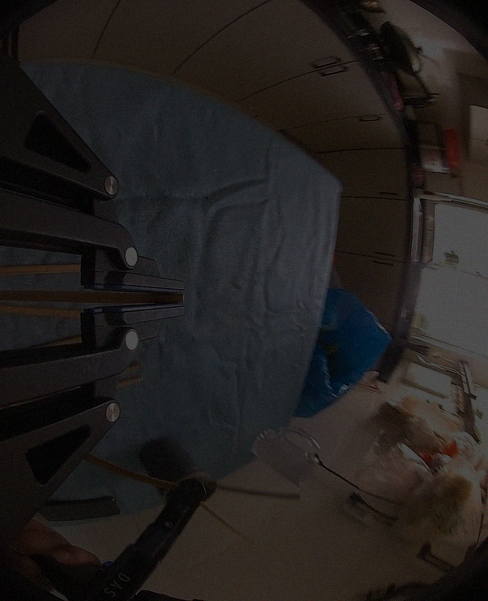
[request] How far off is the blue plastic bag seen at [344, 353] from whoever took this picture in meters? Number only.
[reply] 0.729
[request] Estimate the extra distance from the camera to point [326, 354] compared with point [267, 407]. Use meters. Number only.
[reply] 0.324
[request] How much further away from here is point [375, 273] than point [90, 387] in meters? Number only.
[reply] 1.117
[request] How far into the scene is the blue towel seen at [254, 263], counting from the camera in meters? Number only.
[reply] 0.325
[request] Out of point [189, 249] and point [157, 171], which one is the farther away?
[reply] point [189, 249]
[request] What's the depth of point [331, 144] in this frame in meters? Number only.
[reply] 1.181
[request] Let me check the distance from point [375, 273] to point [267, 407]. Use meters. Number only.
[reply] 1.112
